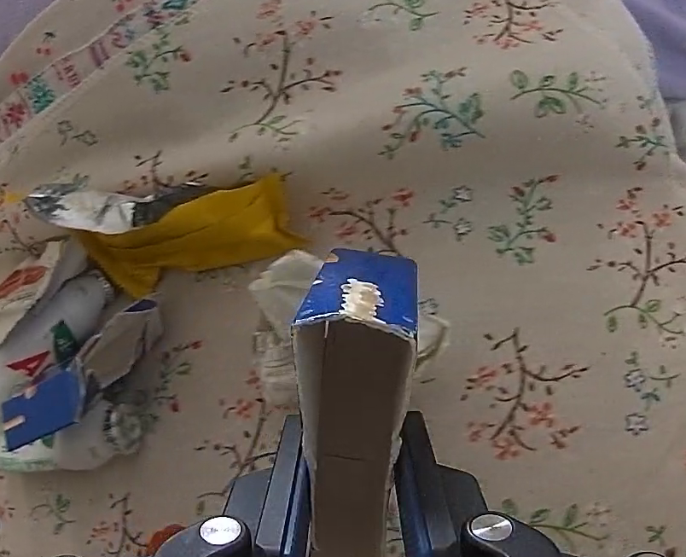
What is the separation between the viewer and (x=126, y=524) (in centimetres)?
22.3

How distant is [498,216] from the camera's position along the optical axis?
0.829 ft

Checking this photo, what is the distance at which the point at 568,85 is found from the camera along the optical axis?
20.8 cm

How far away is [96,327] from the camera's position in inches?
11.21

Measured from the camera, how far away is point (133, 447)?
0.241 metres

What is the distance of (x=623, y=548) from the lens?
159 millimetres

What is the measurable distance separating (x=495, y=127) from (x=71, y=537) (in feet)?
0.961

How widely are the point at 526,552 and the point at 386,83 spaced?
213 millimetres

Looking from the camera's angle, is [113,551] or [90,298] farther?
[90,298]

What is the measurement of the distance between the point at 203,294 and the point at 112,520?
0.132m

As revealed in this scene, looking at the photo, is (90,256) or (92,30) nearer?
(92,30)

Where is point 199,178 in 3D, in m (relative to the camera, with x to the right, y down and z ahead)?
(-0.069, -0.048, 0.243)

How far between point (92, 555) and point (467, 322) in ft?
0.719

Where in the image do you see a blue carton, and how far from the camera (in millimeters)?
[351,369], 76 millimeters

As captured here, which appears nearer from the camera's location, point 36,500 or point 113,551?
point 113,551

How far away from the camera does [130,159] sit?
25.4 centimetres

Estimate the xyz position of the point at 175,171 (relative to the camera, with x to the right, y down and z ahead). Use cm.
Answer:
(-8.2, -5.3, 24.4)

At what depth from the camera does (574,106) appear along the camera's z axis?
0.210m
